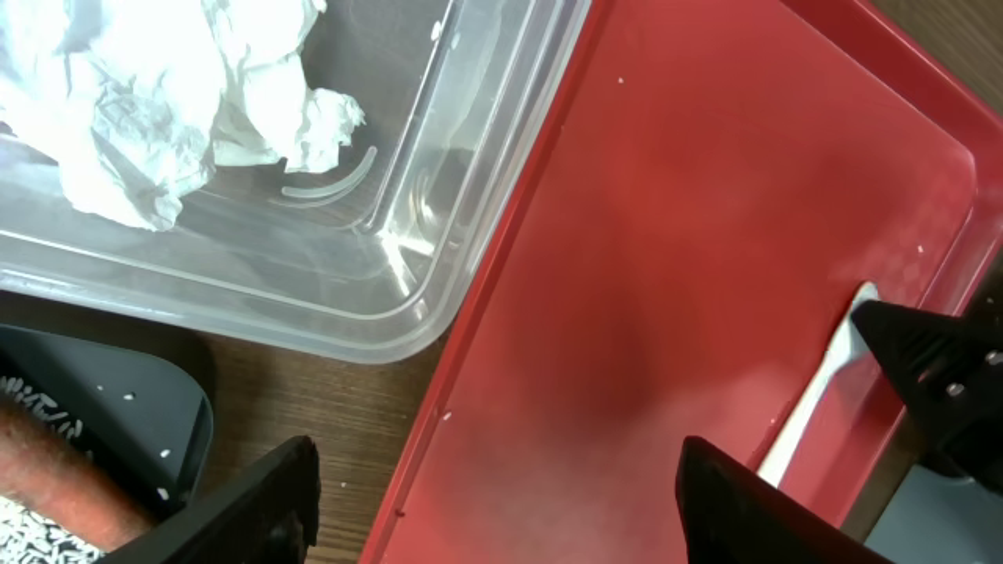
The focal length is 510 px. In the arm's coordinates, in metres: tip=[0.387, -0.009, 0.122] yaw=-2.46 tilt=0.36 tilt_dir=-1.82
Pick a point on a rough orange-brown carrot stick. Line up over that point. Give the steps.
Rough orange-brown carrot stick: pixel (54, 483)
Spot straight below the gripper: (410, 289)
Gap right in the picture ≈ -0.130 m
Gap up in the picture ≈ -0.059 m
Picture right, in the arm's axes = (cos(yaw), sin(yaw)) = (cos(-2.46), sin(-2.46)) = (-0.777, -0.630)
Picture up, in the arm's axes = (-sin(yaw), cos(yaw)) = (0.630, -0.777)
Move = gap right × picture right + gap up × picture up = -0.130 × (-0.777, -0.630) + (-0.059) × (0.630, -0.777) = (0.064, 0.128) m
Goal = tip + move = (0.387, -0.009) + (0.064, 0.128) = (0.451, 0.119) m
Distance to move = √(0.064² + 0.128²) = 0.143 m
Already lined up (within 0.02 m)? 0.143 ≥ 0.02, so no
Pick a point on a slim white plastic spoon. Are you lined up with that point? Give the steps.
Slim white plastic spoon: pixel (848, 347)
Spot straight below the gripper: (410, 289)
Gap right in the picture ≈ 0.263 m
Gap up in the picture ≈ -0.052 m
Picture right, in the arm's axes = (cos(yaw), sin(yaw)) = (cos(-2.46), sin(-2.46)) = (-0.777, -0.630)
Picture up, in the arm's axes = (-sin(yaw), cos(yaw)) = (0.630, -0.777)
Move = gap right × picture right + gap up × picture up = 0.263 × (-0.777, -0.630) + (-0.052) × (0.630, -0.777) = (-0.237, -0.125) m
Goal = tip + move = (0.387, -0.009) + (-0.237, -0.125) = (0.150, -0.134) m
Distance to move = √((-0.237)² + (-0.125)²) = 0.268 m
Lined up (within 0.02 m)? 0.268 ≥ 0.02, so no
